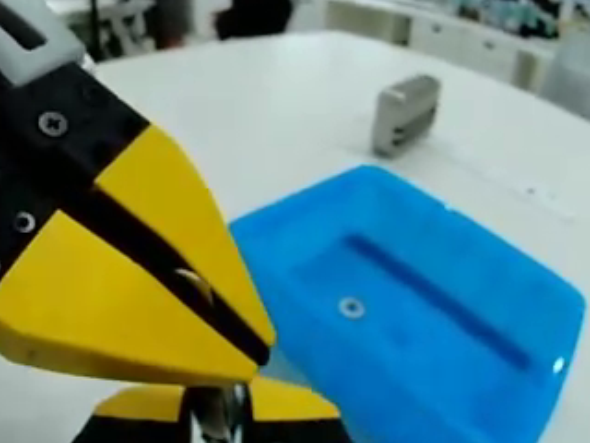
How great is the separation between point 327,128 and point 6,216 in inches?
16.33

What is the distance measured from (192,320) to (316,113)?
0.44m

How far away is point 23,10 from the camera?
0.06 m

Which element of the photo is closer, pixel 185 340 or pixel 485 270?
pixel 185 340

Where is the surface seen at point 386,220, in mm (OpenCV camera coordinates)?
(61, 0, 255)

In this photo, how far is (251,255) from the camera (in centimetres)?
17.8

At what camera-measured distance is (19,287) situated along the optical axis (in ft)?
0.14

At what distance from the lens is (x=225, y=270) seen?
6.7 cm

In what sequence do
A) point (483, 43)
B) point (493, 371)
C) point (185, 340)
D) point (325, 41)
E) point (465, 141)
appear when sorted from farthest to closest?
point (483, 43), point (325, 41), point (465, 141), point (493, 371), point (185, 340)

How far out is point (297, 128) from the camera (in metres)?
0.43

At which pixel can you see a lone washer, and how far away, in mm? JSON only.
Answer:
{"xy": [354, 307], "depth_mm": 224}

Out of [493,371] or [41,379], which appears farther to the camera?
[493,371]

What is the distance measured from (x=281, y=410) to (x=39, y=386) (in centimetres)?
13.9

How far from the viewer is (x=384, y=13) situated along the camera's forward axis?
2.95 metres

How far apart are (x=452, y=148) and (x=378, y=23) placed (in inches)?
122.23

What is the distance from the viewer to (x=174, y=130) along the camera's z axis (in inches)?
15.53

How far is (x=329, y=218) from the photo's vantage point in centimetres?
24.5

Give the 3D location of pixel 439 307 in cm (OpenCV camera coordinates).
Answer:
(9.2, 5.4, 22.8)

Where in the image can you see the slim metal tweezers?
(212, 438)
